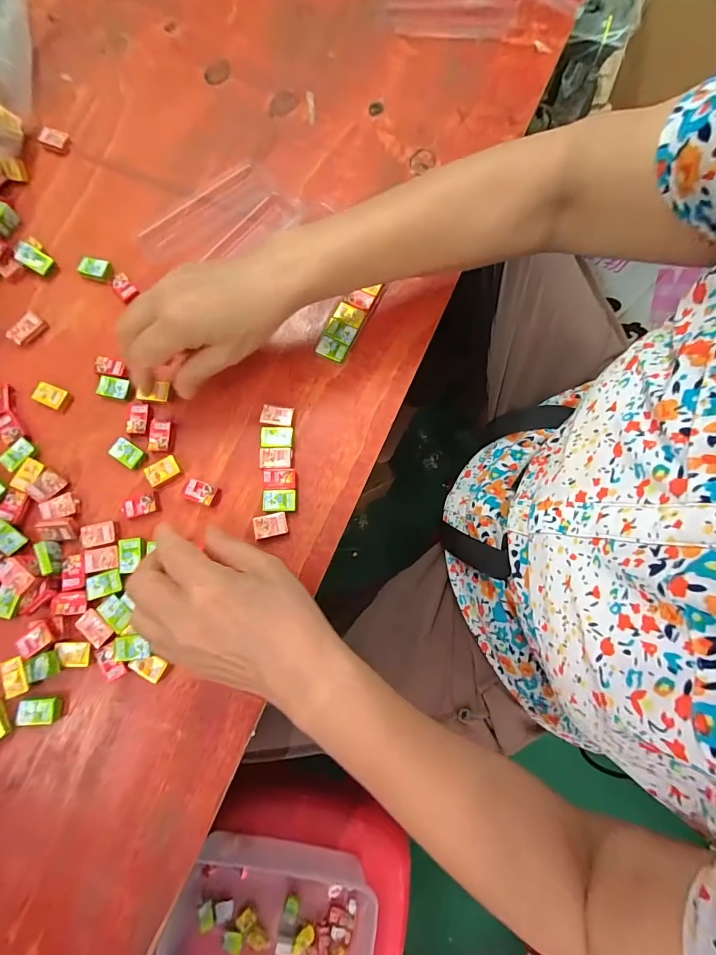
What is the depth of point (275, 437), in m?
0.321
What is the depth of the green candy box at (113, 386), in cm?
33.0
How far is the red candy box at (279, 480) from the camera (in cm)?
31.6
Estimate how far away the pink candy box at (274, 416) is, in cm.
32.7
